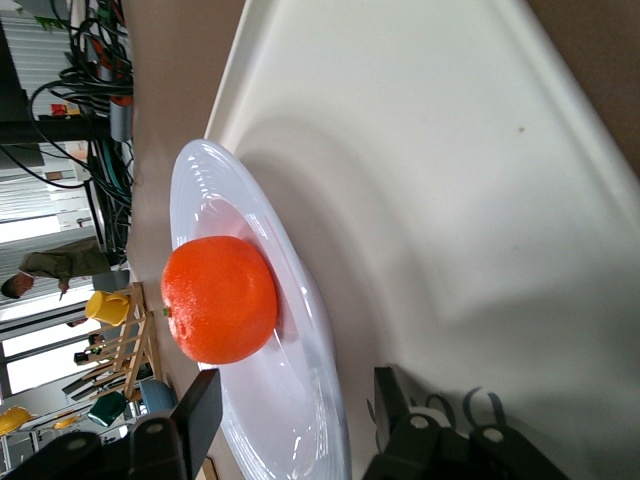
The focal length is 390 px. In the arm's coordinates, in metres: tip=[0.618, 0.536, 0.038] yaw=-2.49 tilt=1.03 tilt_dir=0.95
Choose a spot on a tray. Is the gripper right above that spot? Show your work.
Tray: at (431, 150)
Where the gripper would land: (355, 357)
Gap right in the image ≈ 0.035 m
Gap up in the image ≈ 0.098 m
Image right, in the arm's axes = (cos(yaw), sin(yaw)) = (cos(-2.49), sin(-2.49)) = (-0.795, -0.606)
Image up, in the arm's axes = (-sin(yaw), cos(yaw)) = (0.606, -0.795)
Move = gap right * image right + gap up * image up = 0.035 * (-0.795, -0.606) + 0.098 * (0.606, -0.795) = (0.032, -0.099) m
Goal = tip + move = (0.618, 0.536) + (0.032, -0.099) = (0.650, 0.437) m
Distance to move = sqrt(0.032^2 + (-0.099)^2) = 0.104 m
Lined up (within 0.02 m)? 0.104 >= 0.02, so no
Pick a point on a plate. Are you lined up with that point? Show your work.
Plate: at (196, 190)
Where the gripper would land: (355, 357)
Gap right in the image ≈ -0.109 m
Gap up in the image ≈ 0.062 m
Image right, in the arm's axes = (cos(yaw), sin(yaw)) = (cos(-2.49), sin(-2.49)) = (-0.795, -0.606)
Image up, in the arm's axes = (-sin(yaw), cos(yaw)) = (0.606, -0.795)
Move = gap right * image right + gap up * image up = -0.109 * (-0.795, -0.606) + 0.062 * (0.606, -0.795) = (0.124, 0.017) m
Goal = tip + move = (0.618, 0.536) + (0.124, 0.017) = (0.742, 0.553) m
Distance to move = sqrt(0.124^2 + 0.017^2) = 0.125 m
Lined up (within 0.02 m)? 0.125 >= 0.02, so no
